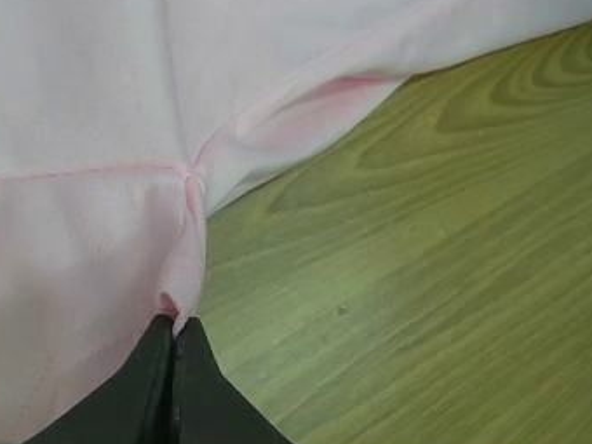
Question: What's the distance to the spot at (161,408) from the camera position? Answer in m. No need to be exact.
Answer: Roughly 0.10 meters.

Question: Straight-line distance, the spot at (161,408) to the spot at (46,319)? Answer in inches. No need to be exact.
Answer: Roughly 5 inches.

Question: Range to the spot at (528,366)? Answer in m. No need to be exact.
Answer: 0.31 meters from the camera.

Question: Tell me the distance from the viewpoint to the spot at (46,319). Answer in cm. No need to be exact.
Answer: That's 20 centimeters.

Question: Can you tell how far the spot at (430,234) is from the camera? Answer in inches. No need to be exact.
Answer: I'd say 12 inches.

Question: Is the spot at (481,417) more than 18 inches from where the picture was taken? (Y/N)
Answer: N.

